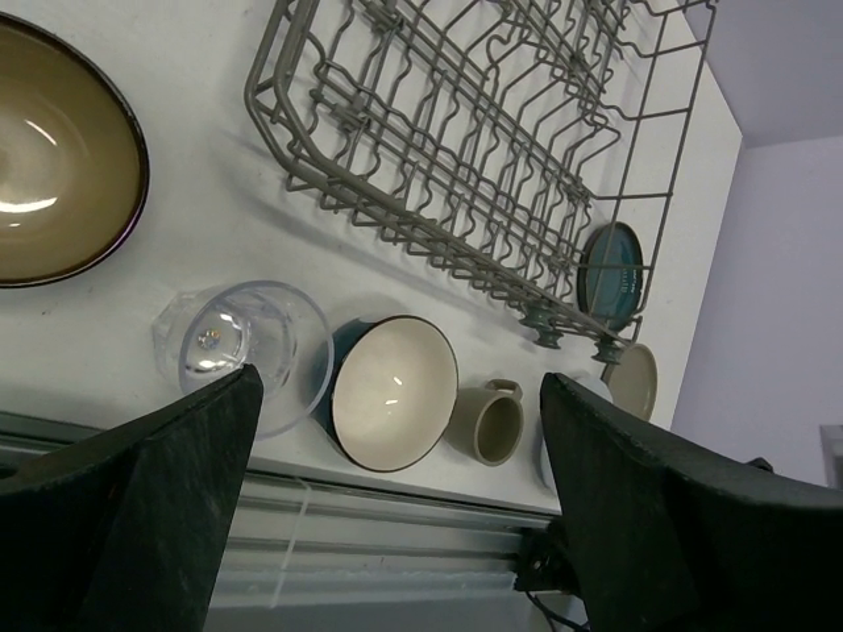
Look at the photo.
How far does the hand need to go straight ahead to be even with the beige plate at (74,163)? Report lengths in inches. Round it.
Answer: 6in or so.
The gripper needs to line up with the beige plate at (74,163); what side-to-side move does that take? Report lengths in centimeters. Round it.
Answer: Roughly 17cm left.
